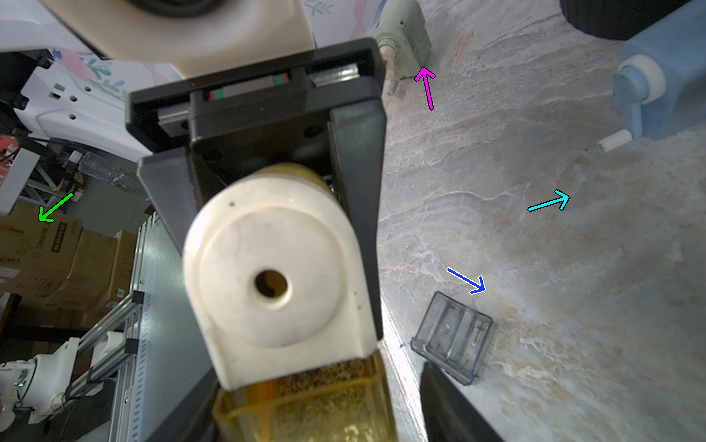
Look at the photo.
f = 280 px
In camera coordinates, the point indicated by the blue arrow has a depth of 11.5 in.
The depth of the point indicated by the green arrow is 66.8 in.
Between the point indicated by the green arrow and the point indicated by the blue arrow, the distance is 104.1 in.
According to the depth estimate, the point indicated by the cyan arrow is 11.1 in from the camera.
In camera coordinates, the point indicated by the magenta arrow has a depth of 17.0 in.
